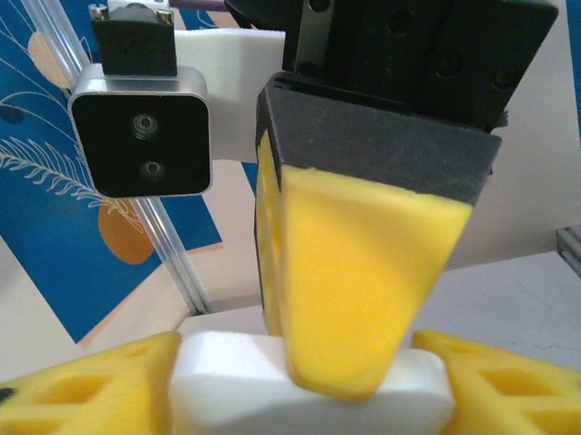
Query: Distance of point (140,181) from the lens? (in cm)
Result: ~12.8 cm
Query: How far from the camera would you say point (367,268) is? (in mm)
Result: ~59 mm
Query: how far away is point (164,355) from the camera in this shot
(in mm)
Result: ~79 mm
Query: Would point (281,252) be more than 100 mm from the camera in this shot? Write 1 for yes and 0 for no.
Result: 0
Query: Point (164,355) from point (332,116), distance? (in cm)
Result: ~6.5 cm
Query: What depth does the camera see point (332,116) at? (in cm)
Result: ~7.8 cm
